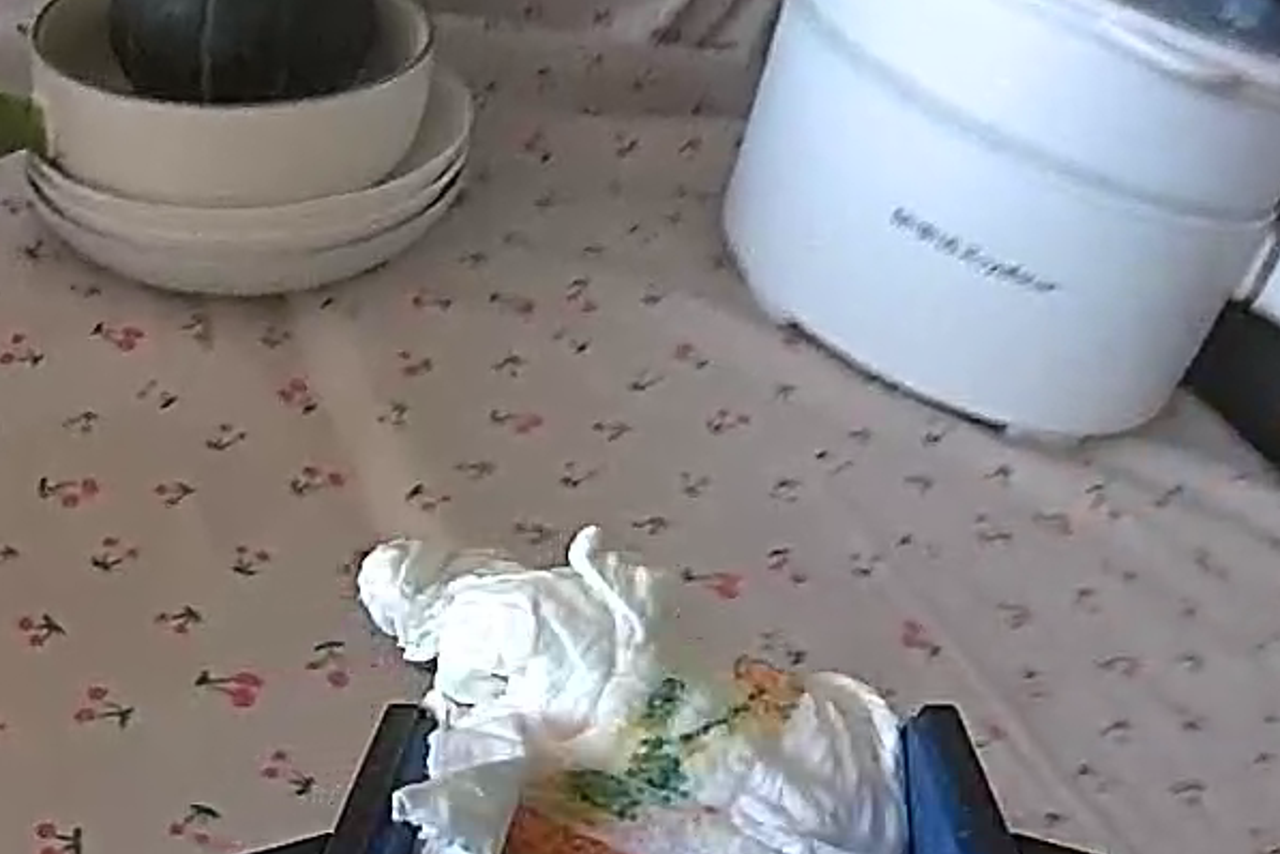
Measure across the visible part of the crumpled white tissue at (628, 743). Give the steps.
Actual span ≈ 4.2 cm
Edges: (429, 743), (897, 743)
Span in pixels = 897 - 429 = 468 px
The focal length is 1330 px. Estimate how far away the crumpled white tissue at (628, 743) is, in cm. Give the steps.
Depth = focal length · actual span / span in pixels = 1330 · 4.2 / 468 = 11.9 cm
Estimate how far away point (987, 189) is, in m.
0.45
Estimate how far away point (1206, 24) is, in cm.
44.9
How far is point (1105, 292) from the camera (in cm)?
46.3
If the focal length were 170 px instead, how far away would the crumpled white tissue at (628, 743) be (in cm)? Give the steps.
Depth = focal length · actual span / span in pixels = 170 · 4.2 / 468 = 1.5 cm
